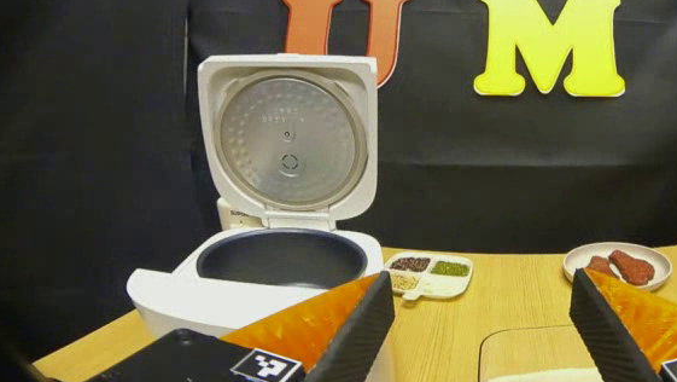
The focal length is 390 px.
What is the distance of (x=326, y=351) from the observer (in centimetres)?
10.5

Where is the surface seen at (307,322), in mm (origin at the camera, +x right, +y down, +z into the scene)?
(-14, 49, 124)

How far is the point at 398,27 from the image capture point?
2.630ft

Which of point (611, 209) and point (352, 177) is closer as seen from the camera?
point (352, 177)

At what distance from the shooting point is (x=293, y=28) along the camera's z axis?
2.873 ft

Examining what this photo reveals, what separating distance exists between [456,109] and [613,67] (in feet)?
1.268

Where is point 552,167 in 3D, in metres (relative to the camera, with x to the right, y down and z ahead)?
(0.463, -0.048, 0.748)

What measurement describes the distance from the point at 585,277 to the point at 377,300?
81 mm

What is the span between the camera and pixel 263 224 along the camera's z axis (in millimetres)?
547

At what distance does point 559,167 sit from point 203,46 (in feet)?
3.171

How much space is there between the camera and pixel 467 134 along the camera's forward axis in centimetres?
80.4

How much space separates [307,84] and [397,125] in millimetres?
437

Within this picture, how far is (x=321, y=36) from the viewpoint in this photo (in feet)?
2.827

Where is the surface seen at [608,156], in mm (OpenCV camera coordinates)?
(587, -67, 692)

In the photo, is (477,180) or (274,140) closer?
(274,140)

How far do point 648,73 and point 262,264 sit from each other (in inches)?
34.93

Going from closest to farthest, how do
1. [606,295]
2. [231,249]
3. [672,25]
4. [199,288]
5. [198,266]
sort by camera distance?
[606,295] → [199,288] → [198,266] → [231,249] → [672,25]

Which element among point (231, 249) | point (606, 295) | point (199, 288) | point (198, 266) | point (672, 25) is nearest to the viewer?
point (606, 295)

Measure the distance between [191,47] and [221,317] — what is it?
90.9 centimetres

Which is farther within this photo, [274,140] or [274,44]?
[274,44]

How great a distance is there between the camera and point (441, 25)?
768mm

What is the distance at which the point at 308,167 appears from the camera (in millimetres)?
504

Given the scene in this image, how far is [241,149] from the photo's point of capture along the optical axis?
498 mm
